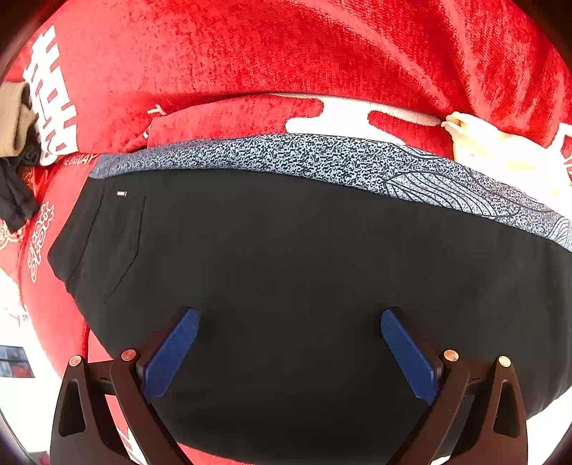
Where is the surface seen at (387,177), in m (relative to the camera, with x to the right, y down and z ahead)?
(0.059, -0.038, 0.117)

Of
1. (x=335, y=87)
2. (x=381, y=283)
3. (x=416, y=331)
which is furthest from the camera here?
(x=335, y=87)

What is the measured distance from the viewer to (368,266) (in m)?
0.11

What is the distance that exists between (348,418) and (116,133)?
443 mm

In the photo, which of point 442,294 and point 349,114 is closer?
point 442,294

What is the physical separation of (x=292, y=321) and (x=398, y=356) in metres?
0.06

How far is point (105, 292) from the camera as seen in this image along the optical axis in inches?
5.67

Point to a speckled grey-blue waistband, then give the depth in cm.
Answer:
[322,159], 12.5 cm

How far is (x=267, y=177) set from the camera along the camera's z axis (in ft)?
0.45

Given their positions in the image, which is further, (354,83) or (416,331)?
(354,83)

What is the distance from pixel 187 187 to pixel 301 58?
0.14 metres

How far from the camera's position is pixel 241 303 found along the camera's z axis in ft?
0.38

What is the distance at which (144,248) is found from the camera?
14.5 cm

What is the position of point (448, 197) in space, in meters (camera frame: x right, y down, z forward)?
(0.099, -0.028, 0.107)

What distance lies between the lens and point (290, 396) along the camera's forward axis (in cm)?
9.6

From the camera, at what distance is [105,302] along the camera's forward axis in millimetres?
141

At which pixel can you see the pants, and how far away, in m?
(304, 258), 0.116 m

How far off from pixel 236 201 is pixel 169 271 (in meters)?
0.07

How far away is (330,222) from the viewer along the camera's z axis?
0.392 feet

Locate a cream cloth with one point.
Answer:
(501, 154)
